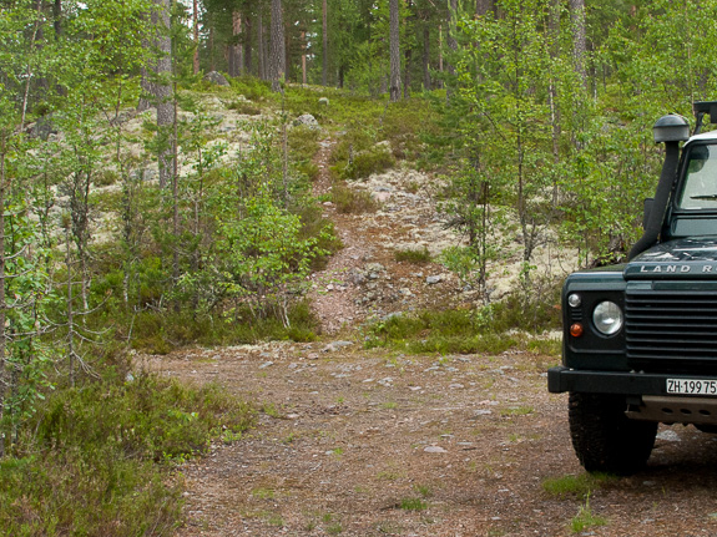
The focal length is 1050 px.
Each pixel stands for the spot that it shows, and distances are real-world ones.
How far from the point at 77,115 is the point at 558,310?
817 centimetres

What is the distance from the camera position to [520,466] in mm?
8027

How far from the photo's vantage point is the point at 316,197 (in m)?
23.4

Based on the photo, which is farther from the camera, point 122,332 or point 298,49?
point 298,49

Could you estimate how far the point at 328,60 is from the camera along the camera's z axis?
188 feet

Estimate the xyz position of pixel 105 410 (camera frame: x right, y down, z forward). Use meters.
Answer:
(-2.05, 1.17, 9.04)

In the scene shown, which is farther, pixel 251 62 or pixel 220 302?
pixel 251 62

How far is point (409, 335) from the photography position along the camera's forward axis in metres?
16.1

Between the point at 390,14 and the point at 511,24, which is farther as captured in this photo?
the point at 390,14

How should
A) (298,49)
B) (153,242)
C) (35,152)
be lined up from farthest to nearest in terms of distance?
(298,49) > (153,242) > (35,152)

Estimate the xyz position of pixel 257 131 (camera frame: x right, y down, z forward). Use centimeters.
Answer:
(-178, -250, 1950)

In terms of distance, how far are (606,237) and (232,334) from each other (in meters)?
5.93

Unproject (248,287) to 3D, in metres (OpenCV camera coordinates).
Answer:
(-1.71, 0.30, 17.24)

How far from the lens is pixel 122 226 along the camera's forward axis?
19260 millimetres

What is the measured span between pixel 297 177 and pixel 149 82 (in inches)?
181

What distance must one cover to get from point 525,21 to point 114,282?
755 centimetres

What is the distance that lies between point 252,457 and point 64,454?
1773 mm

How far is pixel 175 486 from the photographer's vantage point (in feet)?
24.9

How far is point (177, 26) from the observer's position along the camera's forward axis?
21.8 m

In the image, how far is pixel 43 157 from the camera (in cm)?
903

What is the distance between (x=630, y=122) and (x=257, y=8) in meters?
31.4

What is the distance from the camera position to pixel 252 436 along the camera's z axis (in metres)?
9.74

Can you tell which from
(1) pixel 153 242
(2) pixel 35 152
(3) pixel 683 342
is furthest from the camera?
(1) pixel 153 242
